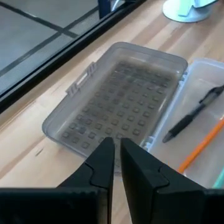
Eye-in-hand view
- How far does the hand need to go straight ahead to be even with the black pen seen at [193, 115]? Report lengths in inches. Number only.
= 6.4
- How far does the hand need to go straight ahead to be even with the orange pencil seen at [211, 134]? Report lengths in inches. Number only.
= 5.4
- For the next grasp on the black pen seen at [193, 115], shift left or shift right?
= right
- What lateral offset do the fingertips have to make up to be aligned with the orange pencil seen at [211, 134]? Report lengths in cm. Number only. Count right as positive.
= +13.2
